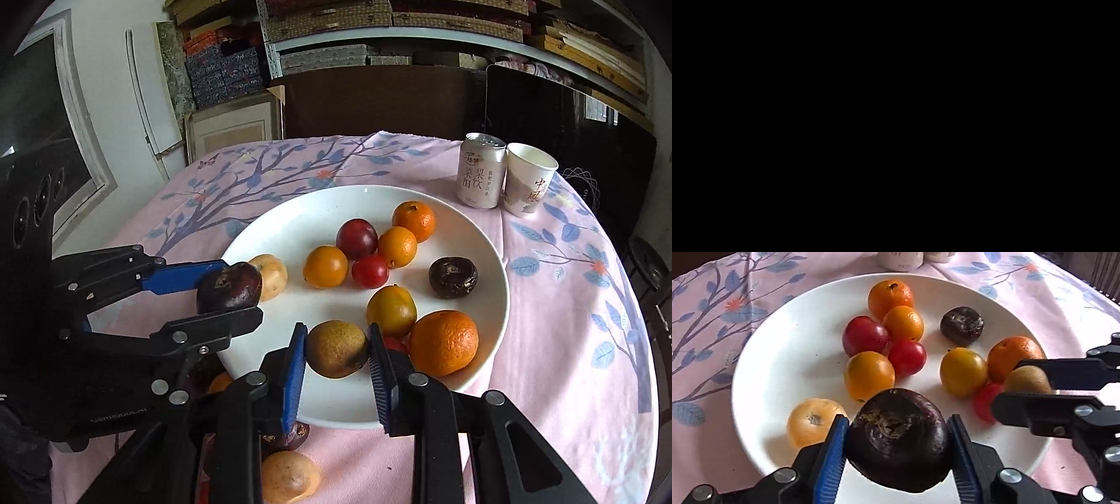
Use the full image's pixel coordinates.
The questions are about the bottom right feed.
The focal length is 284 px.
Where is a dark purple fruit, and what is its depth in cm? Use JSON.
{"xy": [897, 438], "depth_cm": 10.3}
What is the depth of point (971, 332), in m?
0.252
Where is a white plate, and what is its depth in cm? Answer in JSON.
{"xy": [772, 372], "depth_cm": 21.9}
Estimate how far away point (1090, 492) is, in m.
0.063
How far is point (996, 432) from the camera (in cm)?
19.6
